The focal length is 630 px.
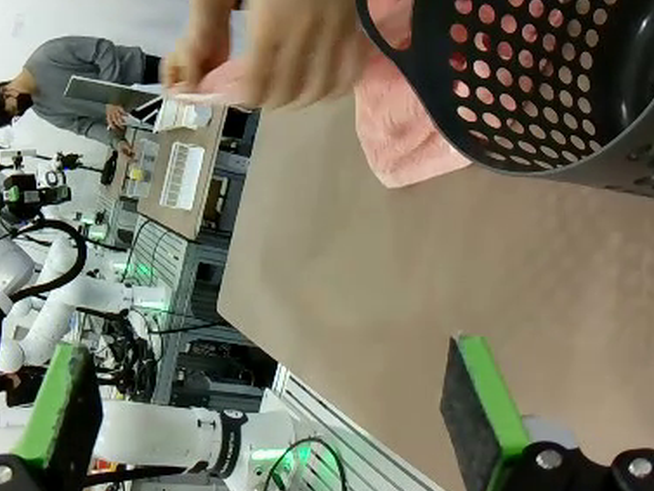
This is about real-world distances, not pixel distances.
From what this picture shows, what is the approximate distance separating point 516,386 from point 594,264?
0.132 metres

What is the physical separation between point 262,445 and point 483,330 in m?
0.640

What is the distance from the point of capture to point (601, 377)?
1.549 ft

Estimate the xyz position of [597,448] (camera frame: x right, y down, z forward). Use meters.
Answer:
(0.219, 0.164, 0.457)

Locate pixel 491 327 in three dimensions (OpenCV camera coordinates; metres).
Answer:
(0.161, 0.080, 0.598)

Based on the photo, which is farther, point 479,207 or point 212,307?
point 212,307

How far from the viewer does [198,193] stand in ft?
6.856

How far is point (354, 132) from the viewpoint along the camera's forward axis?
2.988ft

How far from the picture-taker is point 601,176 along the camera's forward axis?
30.2 centimetres

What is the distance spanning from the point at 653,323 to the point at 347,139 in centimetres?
58.0

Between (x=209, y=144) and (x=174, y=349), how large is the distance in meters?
0.749

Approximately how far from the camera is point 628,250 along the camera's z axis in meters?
0.472

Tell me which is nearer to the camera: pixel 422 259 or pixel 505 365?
pixel 505 365

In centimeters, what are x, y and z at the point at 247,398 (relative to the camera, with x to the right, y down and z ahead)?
(-32.3, 64.3, 256.8)

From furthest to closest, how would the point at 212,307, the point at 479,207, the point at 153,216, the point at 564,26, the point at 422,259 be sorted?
the point at 153,216 → the point at 212,307 → the point at 422,259 → the point at 479,207 → the point at 564,26

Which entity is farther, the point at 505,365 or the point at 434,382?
the point at 434,382

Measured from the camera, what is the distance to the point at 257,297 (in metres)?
1.111

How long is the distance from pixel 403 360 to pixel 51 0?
3.706 m

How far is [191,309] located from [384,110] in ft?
5.170

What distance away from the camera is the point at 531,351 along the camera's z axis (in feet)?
1.784

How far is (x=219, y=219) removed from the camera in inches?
88.63

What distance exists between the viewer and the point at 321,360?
0.867 meters

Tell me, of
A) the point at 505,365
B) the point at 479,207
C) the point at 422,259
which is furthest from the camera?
the point at 422,259
